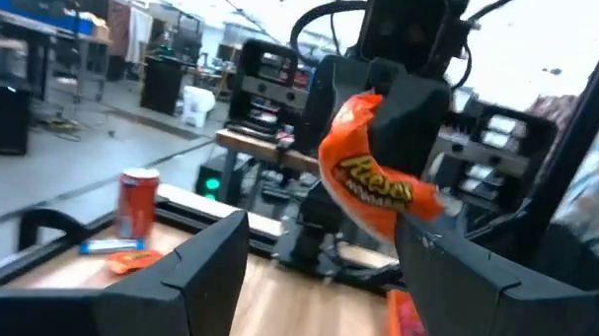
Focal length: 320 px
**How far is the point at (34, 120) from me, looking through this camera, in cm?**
Approximately 341.3 centimeters

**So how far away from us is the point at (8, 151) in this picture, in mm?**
Approximately 2661 millimeters

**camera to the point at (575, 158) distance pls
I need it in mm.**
Approximately 518 millimeters

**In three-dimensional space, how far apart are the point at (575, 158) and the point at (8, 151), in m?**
Approximately 3.627 meters

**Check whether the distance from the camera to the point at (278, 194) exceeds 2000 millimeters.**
Yes

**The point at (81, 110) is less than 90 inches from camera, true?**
No

